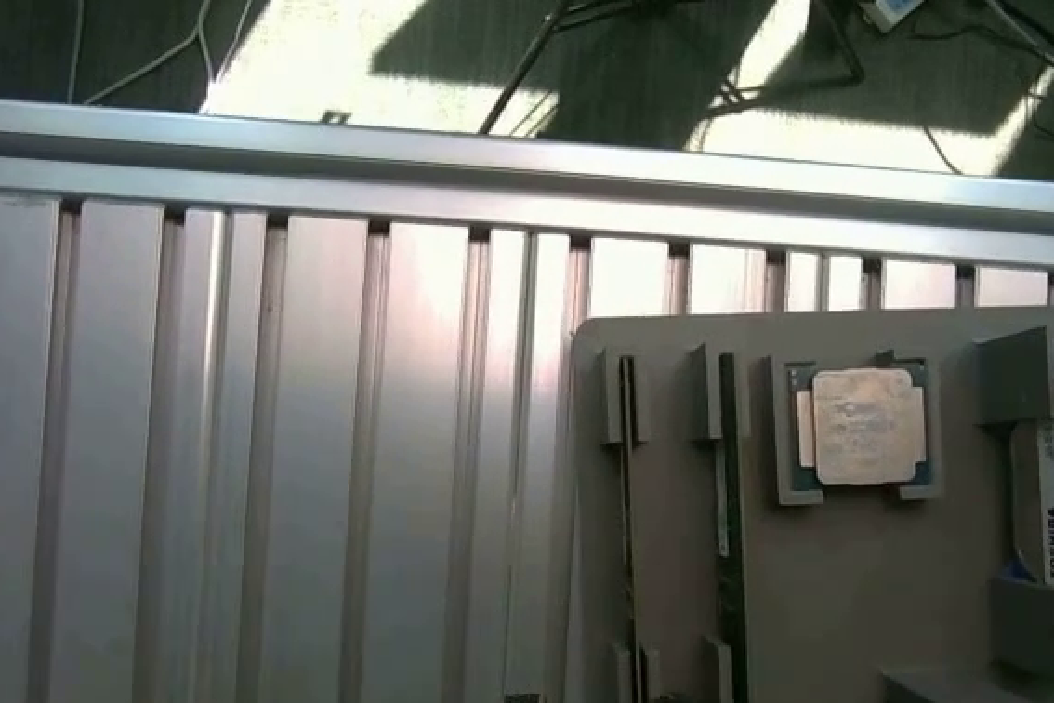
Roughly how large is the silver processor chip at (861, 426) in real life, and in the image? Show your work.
Physical size ≈ 4.7 cm
Opposite edges: (800, 426), (922, 426)
Size in pixels = 922 - 800 = 122 px
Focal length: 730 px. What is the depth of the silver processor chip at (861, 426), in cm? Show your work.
Depth = focal length * physical size / size in pixels = 730 * 4.7 / 122 = 28.1 cm
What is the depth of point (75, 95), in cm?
111.3
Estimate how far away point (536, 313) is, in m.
0.292
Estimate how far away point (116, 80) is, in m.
1.116
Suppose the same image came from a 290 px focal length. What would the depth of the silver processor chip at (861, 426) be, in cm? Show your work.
Depth = focal length * physical size / size in pixels = 290 * 4.7 / 122 = 11.2 cm
